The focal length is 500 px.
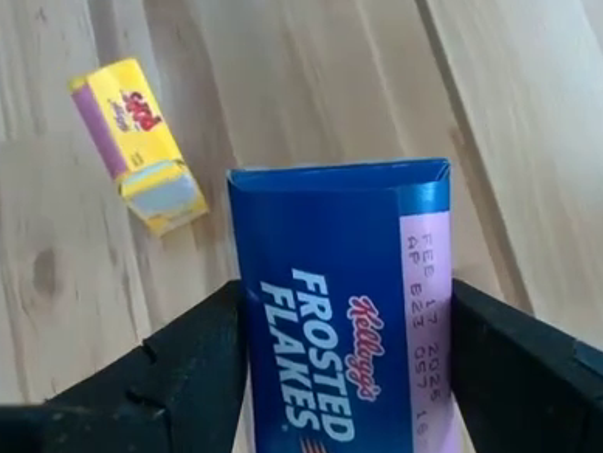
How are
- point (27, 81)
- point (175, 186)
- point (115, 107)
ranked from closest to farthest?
point (115, 107), point (175, 186), point (27, 81)

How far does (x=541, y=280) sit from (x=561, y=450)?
201mm

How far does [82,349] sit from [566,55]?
1.191 ft

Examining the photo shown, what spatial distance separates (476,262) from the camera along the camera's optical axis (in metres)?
0.398

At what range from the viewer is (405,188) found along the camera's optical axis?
0.269 ft

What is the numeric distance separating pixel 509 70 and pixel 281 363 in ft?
0.775

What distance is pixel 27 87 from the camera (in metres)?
0.394

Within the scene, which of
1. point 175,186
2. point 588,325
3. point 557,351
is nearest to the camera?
point 557,351

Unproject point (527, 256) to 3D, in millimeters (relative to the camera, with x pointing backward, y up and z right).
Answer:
(-247, -15, 112)

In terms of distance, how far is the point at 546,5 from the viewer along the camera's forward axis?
0.277 m

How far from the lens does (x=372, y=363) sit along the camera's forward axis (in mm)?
89

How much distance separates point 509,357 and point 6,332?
1.229ft

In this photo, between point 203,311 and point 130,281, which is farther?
point 130,281

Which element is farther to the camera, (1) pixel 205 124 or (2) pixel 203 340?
(1) pixel 205 124

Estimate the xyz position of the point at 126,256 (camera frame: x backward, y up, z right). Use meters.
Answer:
(-0.375, -0.022, -0.131)

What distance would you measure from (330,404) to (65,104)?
0.381 metres

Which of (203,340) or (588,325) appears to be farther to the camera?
(588,325)

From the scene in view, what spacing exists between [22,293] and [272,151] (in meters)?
0.213

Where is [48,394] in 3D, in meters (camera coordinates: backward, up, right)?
(-0.351, -0.117, -0.176)

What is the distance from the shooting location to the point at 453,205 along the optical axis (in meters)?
0.406

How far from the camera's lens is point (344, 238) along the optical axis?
84mm

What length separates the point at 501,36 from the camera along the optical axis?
0.271 m

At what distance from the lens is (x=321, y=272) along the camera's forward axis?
0.280 feet
